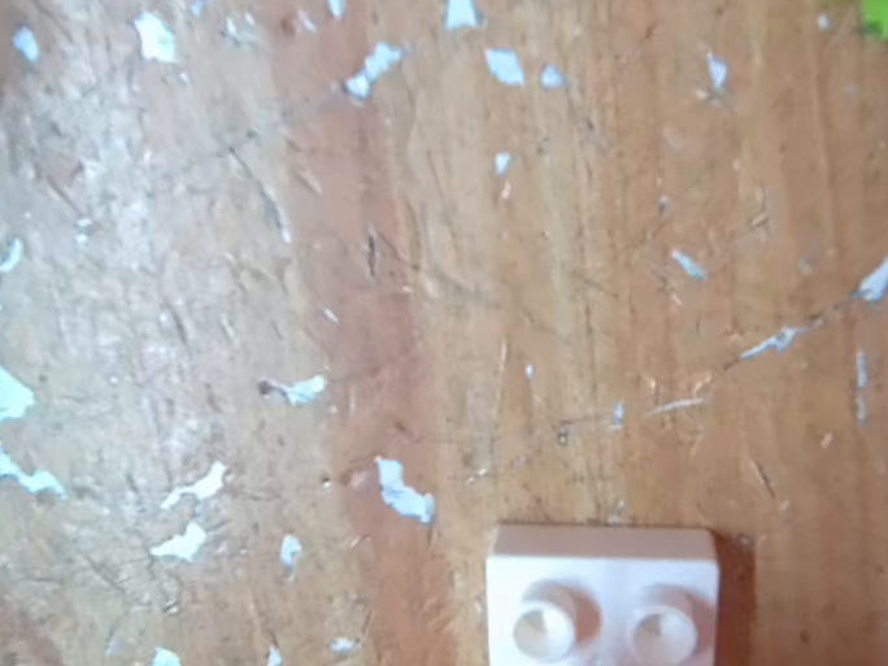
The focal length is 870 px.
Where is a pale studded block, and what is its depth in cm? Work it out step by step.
Position in the image: (601, 597)
Opposite edges: (490, 645), (714, 651)
Size in pixels = √((714 − 490)² + (651 − 645)²) = 224 px
Actual size ≈ 3.1 cm
Depth = focal length × actual size ÷ size in pixels = 870 × 3.1 ÷ 224 = 12.0 cm
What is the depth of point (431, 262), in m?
0.119
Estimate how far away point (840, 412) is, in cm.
12.1
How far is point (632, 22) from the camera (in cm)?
10.8
